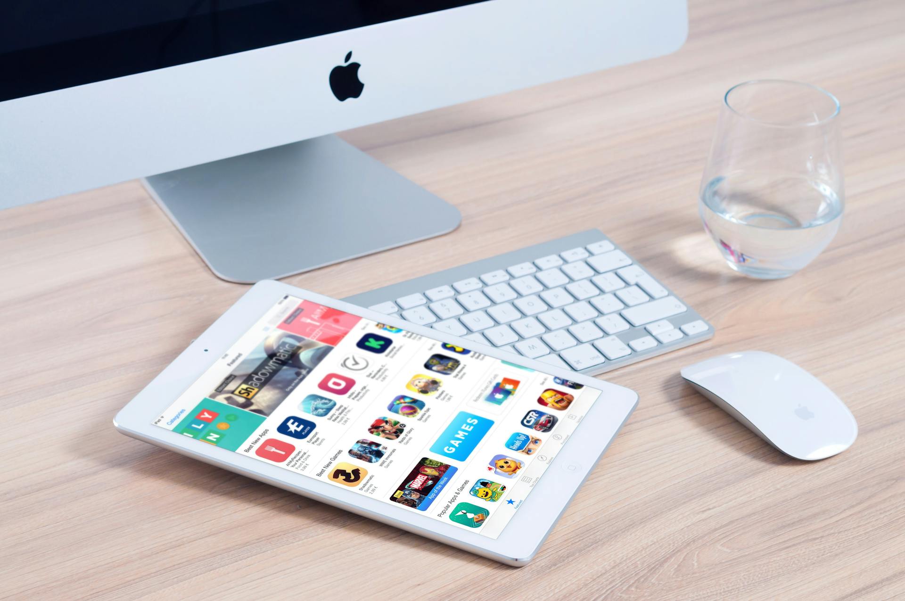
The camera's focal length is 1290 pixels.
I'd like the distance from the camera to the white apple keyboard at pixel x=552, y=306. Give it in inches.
Somewhere near 27.8 in.
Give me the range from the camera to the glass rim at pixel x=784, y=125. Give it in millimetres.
About 712 mm.
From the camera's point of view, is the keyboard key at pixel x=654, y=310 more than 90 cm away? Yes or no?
No.
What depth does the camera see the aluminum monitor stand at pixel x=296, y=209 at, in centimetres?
Approximately 79.2 cm.
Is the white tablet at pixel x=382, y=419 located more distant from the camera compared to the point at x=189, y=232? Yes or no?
No.
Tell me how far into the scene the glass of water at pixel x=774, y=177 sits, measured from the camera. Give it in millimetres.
About 733 mm from the camera.
